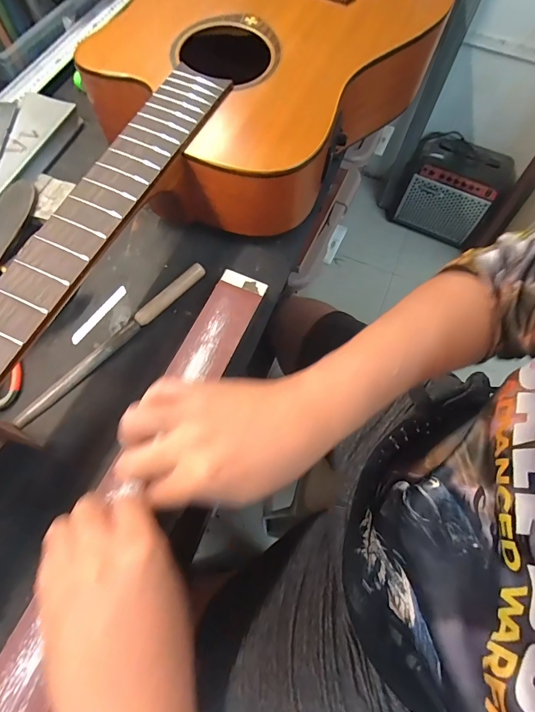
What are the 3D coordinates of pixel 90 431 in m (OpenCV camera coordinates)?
(-0.184, 0.078, 0.380)

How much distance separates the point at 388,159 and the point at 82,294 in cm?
139.4

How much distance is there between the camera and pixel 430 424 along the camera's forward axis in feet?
1.389

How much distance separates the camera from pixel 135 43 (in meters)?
0.497

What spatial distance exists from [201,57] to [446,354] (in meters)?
0.517

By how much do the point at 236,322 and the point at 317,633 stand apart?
386 mm

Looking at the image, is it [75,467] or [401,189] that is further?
[401,189]

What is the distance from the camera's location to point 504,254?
34.2 centimetres

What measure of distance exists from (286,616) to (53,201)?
57.7 cm

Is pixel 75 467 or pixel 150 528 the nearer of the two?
pixel 150 528

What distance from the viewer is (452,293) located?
0.346 metres

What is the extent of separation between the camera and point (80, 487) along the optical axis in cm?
37.1

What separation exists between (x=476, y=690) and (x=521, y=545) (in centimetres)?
9.4

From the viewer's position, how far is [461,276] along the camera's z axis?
0.355 meters

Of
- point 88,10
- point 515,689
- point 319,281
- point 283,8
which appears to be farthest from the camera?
point 319,281

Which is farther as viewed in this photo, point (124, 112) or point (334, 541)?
point (334, 541)

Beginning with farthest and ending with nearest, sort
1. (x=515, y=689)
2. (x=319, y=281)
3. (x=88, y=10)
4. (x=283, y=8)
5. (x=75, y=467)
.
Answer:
1. (x=319, y=281)
2. (x=88, y=10)
3. (x=283, y=8)
4. (x=75, y=467)
5. (x=515, y=689)

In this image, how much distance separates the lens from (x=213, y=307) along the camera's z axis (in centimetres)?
38.3

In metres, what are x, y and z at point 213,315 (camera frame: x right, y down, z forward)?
(-0.056, -0.042, 0.380)

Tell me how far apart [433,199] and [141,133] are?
1.251 metres

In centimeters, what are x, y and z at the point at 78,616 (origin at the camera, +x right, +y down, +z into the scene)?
(-10.7, 14.7, 20.8)

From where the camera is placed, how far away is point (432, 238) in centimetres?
143.1

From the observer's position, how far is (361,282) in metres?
1.366
